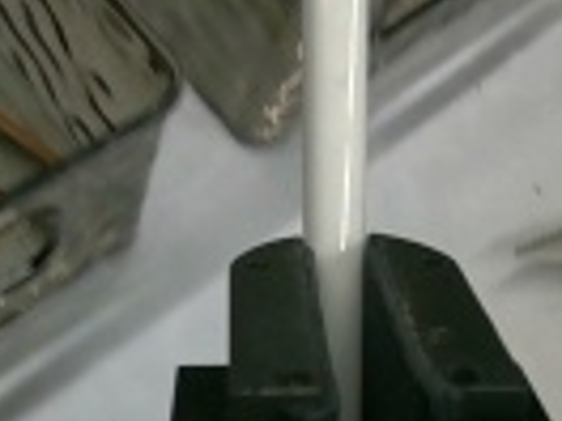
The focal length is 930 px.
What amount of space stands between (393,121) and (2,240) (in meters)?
0.147

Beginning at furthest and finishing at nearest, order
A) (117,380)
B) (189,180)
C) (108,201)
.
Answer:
(189,180)
(117,380)
(108,201)

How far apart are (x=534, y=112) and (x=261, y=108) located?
0.103 m

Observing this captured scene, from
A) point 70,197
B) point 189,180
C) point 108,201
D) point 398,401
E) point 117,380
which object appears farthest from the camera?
point 189,180

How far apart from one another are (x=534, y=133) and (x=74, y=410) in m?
0.172

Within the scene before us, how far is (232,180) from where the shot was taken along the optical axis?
274 millimetres

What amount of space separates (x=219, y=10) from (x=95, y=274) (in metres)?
0.079

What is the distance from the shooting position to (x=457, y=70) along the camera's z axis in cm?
31.0

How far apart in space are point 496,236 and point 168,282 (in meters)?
0.103

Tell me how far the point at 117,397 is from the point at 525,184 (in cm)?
14.5

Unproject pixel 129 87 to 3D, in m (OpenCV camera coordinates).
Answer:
(-0.036, -0.029, 0.218)

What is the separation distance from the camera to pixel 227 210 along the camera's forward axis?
0.886 feet

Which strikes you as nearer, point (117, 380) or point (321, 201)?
point (321, 201)

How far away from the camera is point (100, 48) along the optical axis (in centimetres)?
21.8

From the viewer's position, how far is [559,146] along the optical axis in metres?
0.307

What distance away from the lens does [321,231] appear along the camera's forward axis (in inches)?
3.62

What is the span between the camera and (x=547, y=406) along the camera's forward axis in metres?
0.267

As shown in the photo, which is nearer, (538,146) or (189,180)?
(189,180)

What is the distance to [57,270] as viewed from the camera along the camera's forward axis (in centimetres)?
23.0

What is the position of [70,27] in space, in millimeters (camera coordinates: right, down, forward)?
(-51, -44, 224)

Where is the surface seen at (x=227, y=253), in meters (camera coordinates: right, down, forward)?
(-0.015, 0.012, 0.265)

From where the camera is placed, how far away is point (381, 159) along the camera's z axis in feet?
0.949

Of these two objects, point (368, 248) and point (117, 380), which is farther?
point (117, 380)
